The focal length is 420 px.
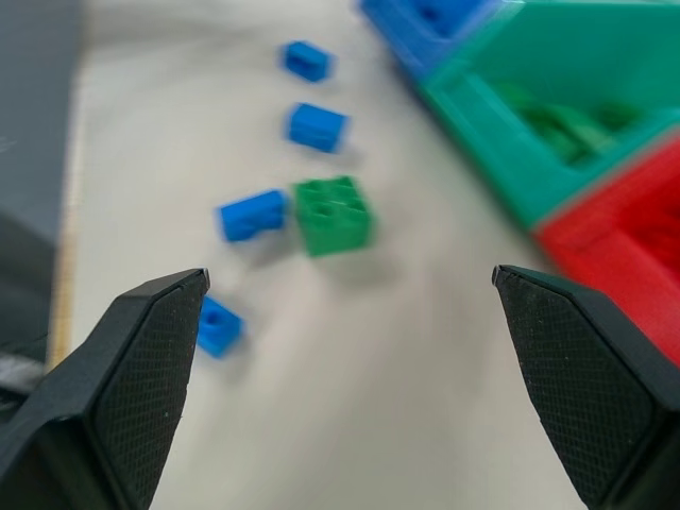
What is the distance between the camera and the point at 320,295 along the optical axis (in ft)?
0.608

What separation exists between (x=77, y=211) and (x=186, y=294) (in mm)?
146

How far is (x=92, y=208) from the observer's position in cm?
20.0

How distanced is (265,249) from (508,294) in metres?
0.125

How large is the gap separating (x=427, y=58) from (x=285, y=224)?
0.144 meters

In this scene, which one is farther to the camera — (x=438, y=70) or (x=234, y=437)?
(x=438, y=70)

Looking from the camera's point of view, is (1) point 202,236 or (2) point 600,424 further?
(1) point 202,236

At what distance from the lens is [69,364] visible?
61 mm

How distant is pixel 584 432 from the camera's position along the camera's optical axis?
69 mm

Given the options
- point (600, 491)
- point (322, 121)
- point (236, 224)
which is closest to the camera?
point (600, 491)

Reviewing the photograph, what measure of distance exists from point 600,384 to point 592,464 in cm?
1.4

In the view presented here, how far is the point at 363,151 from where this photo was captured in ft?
0.826

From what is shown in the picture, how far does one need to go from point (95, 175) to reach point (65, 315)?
8.2cm

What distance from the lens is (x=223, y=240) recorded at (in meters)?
0.198

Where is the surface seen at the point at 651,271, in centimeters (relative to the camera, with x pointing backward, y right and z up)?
(-15.7, 12.0, -0.7)

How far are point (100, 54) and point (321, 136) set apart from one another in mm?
174

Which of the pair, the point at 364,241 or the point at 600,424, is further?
the point at 364,241

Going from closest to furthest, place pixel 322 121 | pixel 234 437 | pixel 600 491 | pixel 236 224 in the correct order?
pixel 600 491, pixel 234 437, pixel 236 224, pixel 322 121

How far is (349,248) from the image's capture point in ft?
0.660

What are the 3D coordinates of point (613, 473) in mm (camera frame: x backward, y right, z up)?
(-63, 42, -33)

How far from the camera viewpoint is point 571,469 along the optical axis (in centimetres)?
7.2

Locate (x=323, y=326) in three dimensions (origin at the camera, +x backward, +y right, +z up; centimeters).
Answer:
(-17.6, -0.4, -3.0)

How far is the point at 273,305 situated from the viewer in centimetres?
18.0
